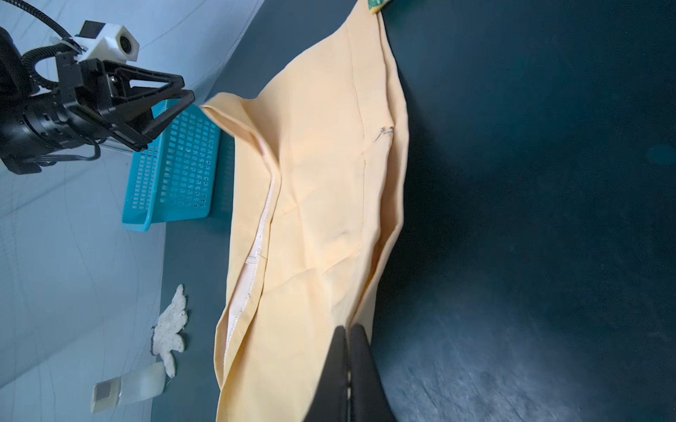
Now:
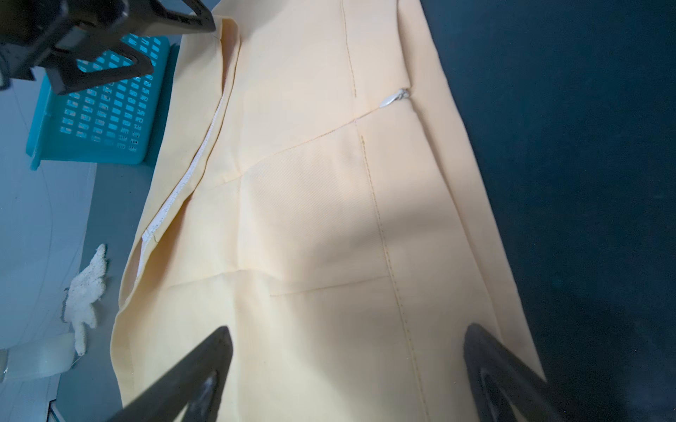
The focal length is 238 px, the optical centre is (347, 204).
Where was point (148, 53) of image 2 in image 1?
[209, 130]
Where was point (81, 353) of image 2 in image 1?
[172, 376]
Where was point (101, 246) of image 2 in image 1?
[180, 286]
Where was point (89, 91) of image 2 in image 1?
[175, 170]
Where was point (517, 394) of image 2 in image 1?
on the gripper
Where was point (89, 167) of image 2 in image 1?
[161, 227]
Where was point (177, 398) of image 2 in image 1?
on the gripper
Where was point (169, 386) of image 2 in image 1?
on the gripper
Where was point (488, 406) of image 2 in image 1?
on the gripper
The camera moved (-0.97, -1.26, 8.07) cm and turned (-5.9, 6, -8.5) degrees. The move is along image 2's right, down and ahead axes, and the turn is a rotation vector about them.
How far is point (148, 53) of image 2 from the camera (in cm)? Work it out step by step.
In image 1: (209, 130)
Lens distortion: small, but non-square pixels can throw off triangulation
Depth by eye ≈ 35.2 cm
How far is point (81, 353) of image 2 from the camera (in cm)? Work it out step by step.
In image 1: (172, 376)
Lens distortion: small, but non-square pixels can throw off triangulation
Depth by eye ≈ 40.7 cm
